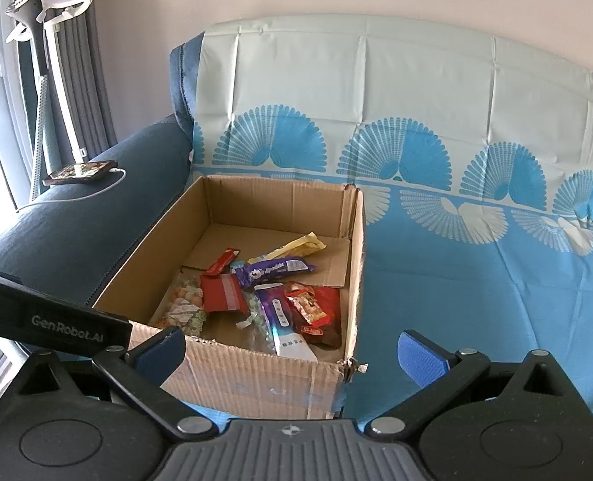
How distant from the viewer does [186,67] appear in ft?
2.38

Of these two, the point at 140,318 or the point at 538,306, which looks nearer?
the point at 140,318

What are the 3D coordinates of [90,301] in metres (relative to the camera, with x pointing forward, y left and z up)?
(0.452, 0.336, -0.097)

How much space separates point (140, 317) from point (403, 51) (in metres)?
0.75

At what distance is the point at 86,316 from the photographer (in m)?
0.13

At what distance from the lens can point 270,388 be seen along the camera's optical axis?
0.30 metres

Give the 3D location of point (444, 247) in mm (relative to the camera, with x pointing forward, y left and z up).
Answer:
(599, -291, -11)

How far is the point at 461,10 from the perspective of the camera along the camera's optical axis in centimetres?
62.6

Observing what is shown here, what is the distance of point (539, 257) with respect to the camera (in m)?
0.56

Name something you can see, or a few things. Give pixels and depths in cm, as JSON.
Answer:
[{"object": "white stand", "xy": [55, 60], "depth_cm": 62.7}]

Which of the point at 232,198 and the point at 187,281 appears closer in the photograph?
the point at 187,281

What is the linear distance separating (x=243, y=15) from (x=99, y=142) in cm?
67.3

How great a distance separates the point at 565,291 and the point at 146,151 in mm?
929

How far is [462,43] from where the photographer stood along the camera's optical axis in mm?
605

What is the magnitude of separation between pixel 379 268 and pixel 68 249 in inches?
20.50

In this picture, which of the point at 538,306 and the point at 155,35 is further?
the point at 155,35

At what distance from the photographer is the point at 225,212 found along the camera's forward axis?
0.60m

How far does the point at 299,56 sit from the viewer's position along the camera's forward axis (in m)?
0.69
